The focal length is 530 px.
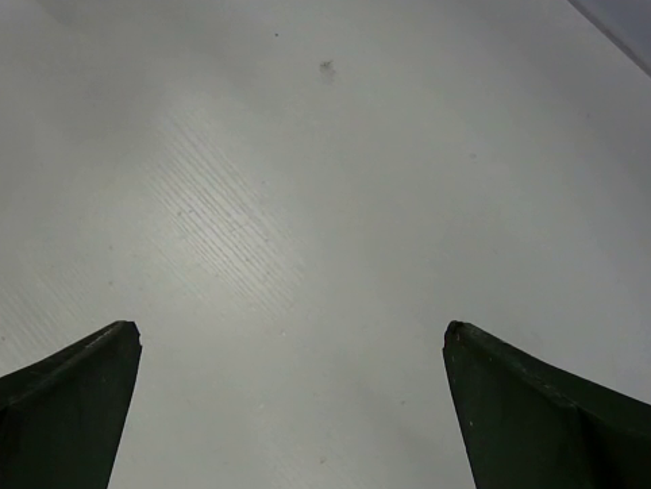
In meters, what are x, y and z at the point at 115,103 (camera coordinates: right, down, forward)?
(-0.157, -0.105, 0.389)

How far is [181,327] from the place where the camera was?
0.35 metres

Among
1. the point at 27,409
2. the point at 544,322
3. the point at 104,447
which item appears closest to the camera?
the point at 27,409

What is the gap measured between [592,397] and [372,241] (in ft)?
1.02

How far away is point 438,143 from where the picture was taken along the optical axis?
444mm

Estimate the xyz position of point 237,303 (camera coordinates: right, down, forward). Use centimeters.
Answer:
(-6.1, 4.0, 36.1)

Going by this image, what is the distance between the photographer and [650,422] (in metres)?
0.08

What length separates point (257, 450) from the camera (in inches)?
13.10

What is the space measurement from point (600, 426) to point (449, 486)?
12.26 inches

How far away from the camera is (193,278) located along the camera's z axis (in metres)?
0.36

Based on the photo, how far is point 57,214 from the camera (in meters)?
0.35

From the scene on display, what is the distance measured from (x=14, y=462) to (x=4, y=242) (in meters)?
0.30

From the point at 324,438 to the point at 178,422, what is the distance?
95 millimetres

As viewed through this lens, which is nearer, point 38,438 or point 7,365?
point 38,438

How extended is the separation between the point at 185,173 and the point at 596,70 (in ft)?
1.29

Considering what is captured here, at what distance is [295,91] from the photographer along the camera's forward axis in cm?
42.9

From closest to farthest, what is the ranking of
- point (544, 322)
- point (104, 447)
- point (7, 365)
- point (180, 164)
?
point (104, 447) → point (7, 365) → point (180, 164) → point (544, 322)

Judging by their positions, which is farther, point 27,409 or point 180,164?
point 180,164

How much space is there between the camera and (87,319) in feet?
1.09

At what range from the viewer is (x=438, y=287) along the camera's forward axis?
0.40m

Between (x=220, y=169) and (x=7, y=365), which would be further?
(x=220, y=169)

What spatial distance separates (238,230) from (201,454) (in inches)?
5.99

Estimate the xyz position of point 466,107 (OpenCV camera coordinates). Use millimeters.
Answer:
(119, -116, 464)
